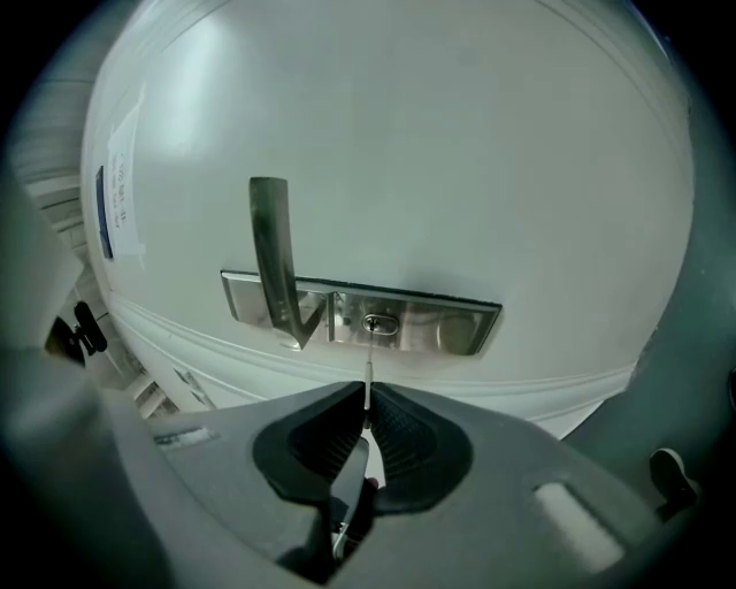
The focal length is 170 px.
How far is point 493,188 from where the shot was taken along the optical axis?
0.111 meters

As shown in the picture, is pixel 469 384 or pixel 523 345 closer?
pixel 523 345

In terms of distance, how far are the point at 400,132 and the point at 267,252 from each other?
0.419 ft

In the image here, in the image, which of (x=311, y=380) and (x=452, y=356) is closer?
(x=452, y=356)

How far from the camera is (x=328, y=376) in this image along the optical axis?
227 mm

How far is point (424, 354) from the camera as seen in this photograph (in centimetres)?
19.6

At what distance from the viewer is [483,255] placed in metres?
0.138

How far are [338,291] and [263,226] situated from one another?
8.8cm

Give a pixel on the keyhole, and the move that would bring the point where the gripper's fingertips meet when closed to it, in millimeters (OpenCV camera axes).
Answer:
(377,324), offset (14, -22, 65)

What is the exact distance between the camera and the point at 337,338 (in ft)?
0.607

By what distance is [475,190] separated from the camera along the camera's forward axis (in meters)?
0.114

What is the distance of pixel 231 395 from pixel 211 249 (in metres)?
0.289

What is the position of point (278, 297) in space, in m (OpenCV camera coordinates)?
(-0.060, 0.002, 0.107)

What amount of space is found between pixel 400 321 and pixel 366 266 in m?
0.063

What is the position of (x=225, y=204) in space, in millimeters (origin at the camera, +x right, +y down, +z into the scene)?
(-148, -92, 136)

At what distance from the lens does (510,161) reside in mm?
98

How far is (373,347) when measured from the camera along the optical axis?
199 millimetres

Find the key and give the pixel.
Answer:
(368,375)

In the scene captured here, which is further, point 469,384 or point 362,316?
point 469,384
